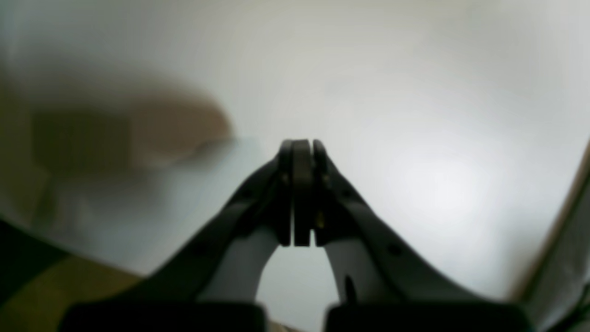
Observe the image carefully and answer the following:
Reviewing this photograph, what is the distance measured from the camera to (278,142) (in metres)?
0.166

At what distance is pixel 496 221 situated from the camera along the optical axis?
0.189 meters

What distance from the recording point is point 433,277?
5.7 centimetres

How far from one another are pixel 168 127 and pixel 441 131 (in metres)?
0.182

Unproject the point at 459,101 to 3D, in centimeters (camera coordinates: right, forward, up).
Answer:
(10.9, 16.9, 4.6)

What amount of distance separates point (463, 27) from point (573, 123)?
0.365ft

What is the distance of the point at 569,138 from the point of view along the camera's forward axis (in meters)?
0.180

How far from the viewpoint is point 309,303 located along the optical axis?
189 millimetres

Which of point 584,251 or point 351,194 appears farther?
point 584,251

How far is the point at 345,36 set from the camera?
156 millimetres

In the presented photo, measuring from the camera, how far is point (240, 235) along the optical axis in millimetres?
70

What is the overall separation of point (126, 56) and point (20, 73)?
6.5 cm

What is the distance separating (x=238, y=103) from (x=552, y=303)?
295 mm

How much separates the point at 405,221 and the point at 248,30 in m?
0.166

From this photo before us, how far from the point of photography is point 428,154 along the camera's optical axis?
17.5cm

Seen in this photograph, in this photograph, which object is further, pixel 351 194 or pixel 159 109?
pixel 159 109

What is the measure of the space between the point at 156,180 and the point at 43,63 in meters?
0.094

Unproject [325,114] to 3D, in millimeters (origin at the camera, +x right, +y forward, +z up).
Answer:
(17, 165, 36)

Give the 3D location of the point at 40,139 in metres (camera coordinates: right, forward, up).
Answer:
(-0.164, 0.155, 0.018)

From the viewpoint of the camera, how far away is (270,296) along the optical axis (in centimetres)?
18.5

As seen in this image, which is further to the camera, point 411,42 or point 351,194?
point 411,42
